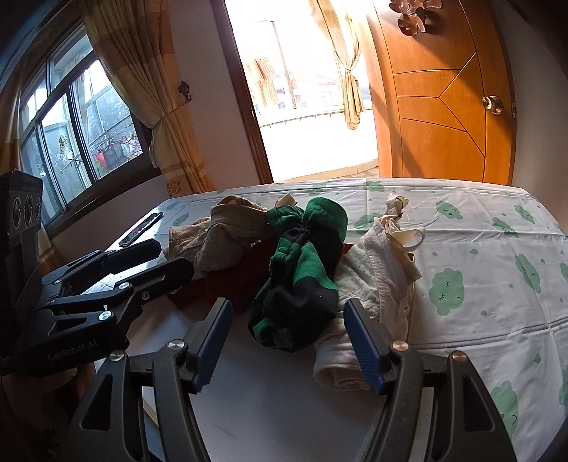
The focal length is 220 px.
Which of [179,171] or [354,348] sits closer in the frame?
[354,348]

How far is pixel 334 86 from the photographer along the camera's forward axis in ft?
6.89

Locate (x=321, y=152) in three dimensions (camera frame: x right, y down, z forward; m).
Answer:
(0.427, -1.146, 2.511)

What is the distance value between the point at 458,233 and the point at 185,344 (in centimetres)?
36.1

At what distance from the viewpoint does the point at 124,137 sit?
0.94m

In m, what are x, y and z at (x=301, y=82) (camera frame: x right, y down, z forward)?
(0.178, -1.920, 2.067)

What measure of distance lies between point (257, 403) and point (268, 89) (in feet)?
6.13

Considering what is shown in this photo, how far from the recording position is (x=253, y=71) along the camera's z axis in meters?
1.26

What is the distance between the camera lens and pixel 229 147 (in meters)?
1.01

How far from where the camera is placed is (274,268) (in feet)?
0.54

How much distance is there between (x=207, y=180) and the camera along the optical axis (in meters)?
1.05

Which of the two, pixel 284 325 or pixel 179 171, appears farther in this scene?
pixel 179 171

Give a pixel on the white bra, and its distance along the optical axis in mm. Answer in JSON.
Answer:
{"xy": [376, 284], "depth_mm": 152}

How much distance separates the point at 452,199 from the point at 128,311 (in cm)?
49.1

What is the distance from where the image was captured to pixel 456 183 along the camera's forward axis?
14.79 inches

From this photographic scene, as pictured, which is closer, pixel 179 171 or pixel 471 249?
pixel 471 249

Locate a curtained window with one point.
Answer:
(82, 135)

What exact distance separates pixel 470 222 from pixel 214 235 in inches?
15.22

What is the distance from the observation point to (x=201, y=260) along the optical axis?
0.21 m
